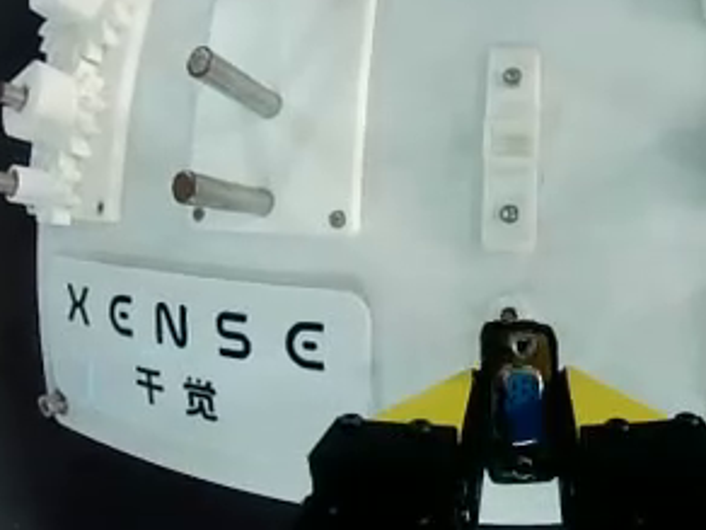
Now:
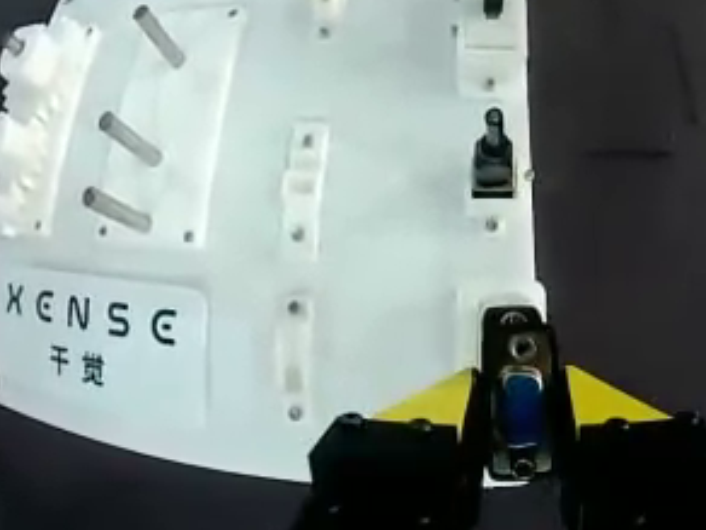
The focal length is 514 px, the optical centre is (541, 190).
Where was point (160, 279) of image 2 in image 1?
[294, 279]
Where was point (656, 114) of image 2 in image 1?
out of view
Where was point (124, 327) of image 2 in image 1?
[243, 346]
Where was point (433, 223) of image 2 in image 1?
[691, 197]
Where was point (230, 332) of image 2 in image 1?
[409, 350]
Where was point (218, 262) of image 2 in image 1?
[384, 254]
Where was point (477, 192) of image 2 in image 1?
out of view
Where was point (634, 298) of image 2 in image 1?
out of view
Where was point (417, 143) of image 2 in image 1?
[664, 87]
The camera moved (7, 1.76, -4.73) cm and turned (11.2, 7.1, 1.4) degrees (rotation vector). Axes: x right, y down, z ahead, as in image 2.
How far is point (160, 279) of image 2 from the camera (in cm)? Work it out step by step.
Same point in image 1: (294, 279)
Lens distortion: too large to triangulate
Depth ~ 17.0 cm
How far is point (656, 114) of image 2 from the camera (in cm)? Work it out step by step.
Same point in image 1: out of view, so can't triangulate
Depth ~ 24.0 cm
